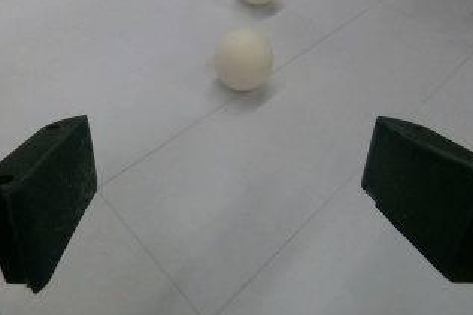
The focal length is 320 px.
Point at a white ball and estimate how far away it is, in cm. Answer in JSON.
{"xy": [242, 60], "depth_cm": 20.3}
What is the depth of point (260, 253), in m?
0.162
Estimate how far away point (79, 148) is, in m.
0.090
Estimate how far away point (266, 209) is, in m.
0.176
